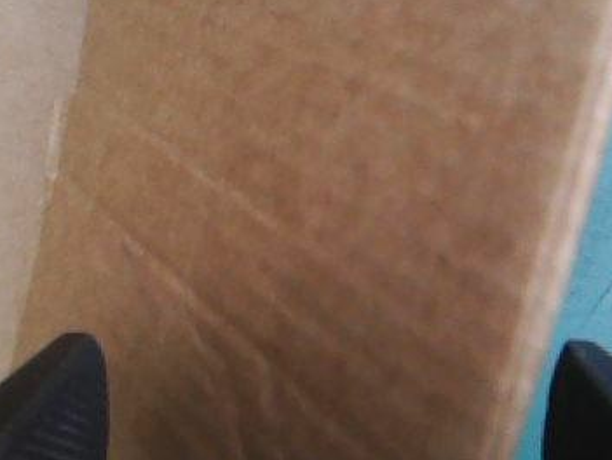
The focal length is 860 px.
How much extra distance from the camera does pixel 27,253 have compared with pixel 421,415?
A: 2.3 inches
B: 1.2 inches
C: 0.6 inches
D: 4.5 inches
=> D
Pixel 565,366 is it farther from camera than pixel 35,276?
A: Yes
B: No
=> B
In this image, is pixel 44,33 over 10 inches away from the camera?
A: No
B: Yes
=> A
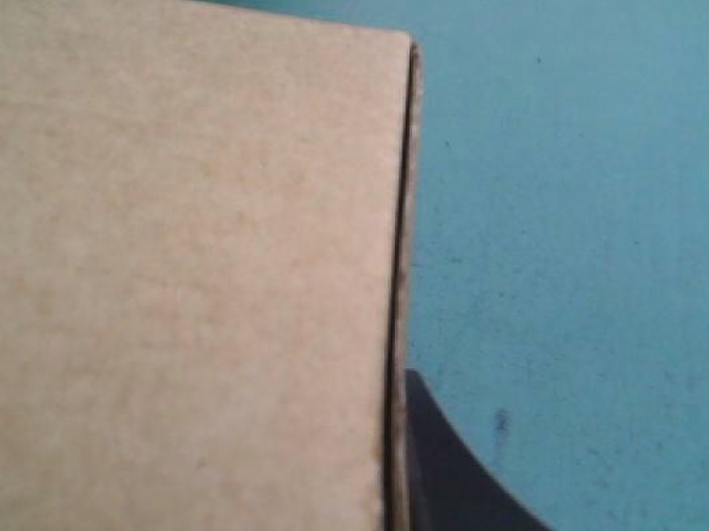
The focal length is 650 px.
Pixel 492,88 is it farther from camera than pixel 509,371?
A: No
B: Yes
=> B
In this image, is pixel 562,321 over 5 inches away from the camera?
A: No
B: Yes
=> B
